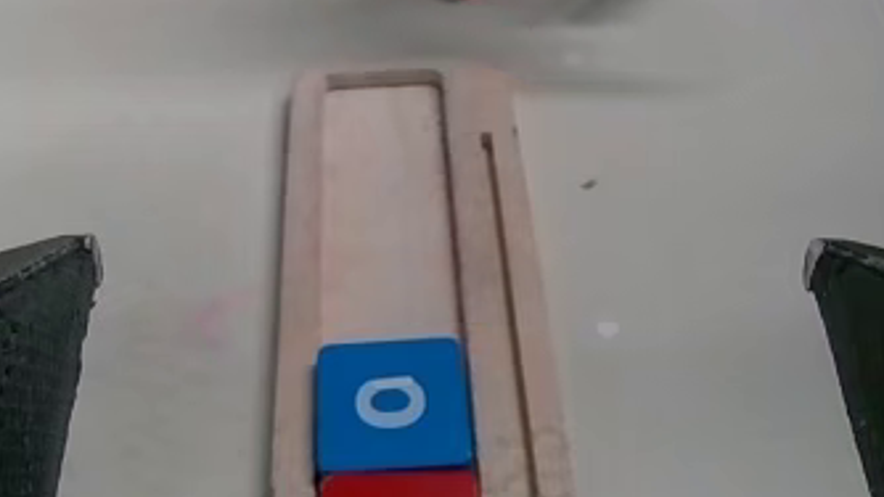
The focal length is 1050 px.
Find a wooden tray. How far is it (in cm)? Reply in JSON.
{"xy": [408, 241], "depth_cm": 25.3}
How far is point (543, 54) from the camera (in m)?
0.305
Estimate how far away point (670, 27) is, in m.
0.312
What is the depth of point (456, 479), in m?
0.203
